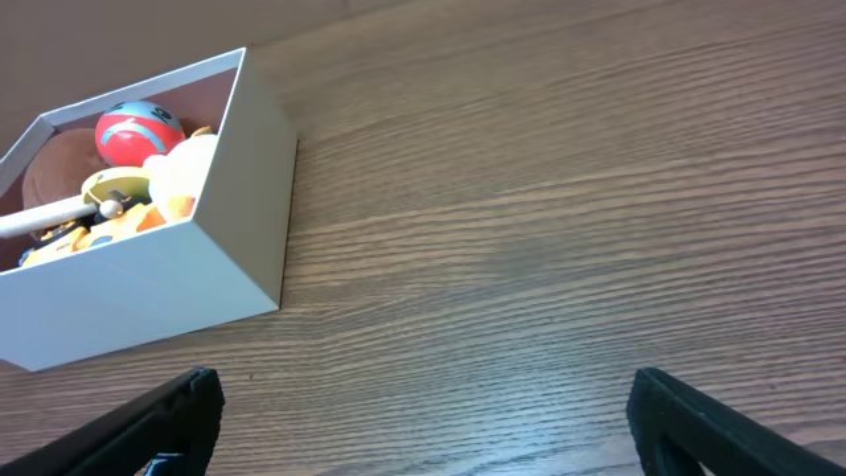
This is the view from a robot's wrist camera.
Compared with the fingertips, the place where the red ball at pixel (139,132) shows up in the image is higher.
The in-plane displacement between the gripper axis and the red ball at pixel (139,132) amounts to 20.7 cm left and 1.1 cm up.
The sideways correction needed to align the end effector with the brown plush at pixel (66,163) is 26.2 cm left.
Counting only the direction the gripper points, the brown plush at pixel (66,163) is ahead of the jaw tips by 23.4 cm.
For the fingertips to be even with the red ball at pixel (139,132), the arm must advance 24.2 cm.
